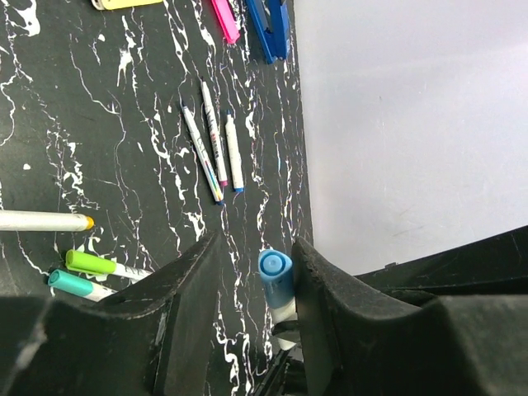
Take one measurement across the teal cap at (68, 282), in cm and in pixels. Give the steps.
Actual span ~ 3.2 cm
Edges: (50, 276), (92, 290)
Span in the image = sqrt((92 - 50)**2 + (290 - 276)**2) = 44 px
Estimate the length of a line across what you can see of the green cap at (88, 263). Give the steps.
Actual span ~ 4.0 cm
Edges: (66, 259), (114, 268)
Span in the image = sqrt((114 - 66)**2 + (268 - 259)**2) = 49 px
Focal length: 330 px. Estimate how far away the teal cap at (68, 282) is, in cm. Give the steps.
Depth = focal length * actual span / span in the image = 330 * 3.2 / 44 = 24.0 cm
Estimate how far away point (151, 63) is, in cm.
31.5
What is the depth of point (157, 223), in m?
0.327
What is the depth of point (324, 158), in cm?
73.7
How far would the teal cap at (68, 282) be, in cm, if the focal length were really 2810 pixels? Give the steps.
Depth = focal length * actual span / span in the image = 2810 * 3.2 / 44 = 204.4 cm
